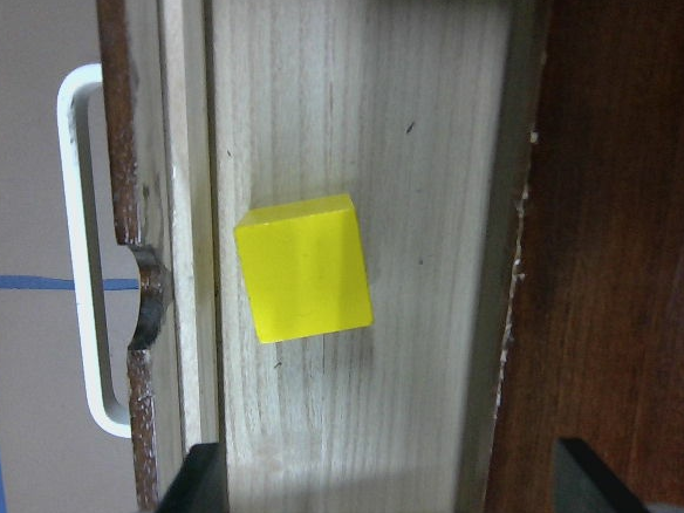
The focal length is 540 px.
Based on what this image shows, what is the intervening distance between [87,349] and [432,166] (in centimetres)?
18.0

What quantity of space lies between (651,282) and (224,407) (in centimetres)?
20.8

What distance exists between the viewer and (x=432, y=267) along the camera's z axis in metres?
0.273

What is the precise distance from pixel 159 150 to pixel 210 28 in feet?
0.230

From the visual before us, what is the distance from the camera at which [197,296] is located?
0.773ft

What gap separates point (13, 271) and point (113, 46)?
0.275m

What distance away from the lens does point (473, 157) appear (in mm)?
260

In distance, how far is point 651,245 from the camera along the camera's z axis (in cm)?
18.4

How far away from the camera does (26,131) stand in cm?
36.3

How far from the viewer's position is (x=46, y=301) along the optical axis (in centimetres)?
39.2

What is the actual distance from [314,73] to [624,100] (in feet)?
0.431

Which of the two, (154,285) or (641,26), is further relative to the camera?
(154,285)

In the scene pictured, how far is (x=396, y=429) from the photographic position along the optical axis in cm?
29.5

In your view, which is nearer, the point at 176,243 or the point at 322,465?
the point at 176,243

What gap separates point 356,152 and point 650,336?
5.66 inches

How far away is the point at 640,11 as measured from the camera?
6.48 inches

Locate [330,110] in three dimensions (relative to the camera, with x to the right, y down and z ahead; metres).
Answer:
(-0.005, -0.068, 0.251)

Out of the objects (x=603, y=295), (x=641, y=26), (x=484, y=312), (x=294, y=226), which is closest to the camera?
(x=641, y=26)

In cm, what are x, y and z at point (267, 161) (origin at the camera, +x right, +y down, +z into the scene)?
(-3.5, -4.5, 25.6)

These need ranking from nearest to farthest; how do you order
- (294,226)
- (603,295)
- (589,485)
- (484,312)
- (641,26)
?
(589,485) < (641,26) < (603,295) < (294,226) < (484,312)

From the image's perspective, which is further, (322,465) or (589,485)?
(322,465)

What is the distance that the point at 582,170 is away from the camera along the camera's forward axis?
176mm

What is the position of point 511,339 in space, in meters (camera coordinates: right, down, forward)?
(0.059, 0.029, 0.189)
